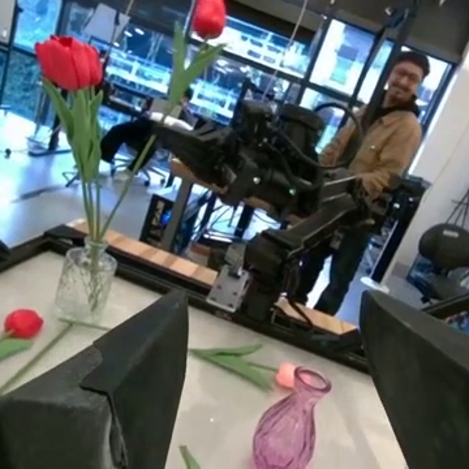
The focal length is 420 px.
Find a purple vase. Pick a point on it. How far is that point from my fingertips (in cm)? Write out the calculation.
Where the fingertips would meet: at (275, 312), depth ≈ 11.0 cm
Purple vase: at (285, 431), depth ≈ 40.0 cm
Forward = object depth - fingertip depth = 40.0 - 11.0 = 29.0 cm
Right of the fingertips ≈ 3.7 cm
Down from the fingertips ≈ 16.5 cm
Total distance = √(forward² + right² + down²) = √(29.0² + 3.7² + 16.5²) = 33.6 cm
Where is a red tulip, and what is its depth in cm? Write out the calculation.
Location: (68, 57)
Opposite edges: (63, 37), (76, 89)
Span in the image = √((76 - 63)² + (89 - 37)²) = 54 px
Real span ≈ 4.9 cm
Distance = focal length · real span / span in the image = 420 · 4.9 / 54 = 38.1 cm
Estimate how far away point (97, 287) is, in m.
0.533
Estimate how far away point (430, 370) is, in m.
0.074
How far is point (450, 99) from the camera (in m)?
4.216
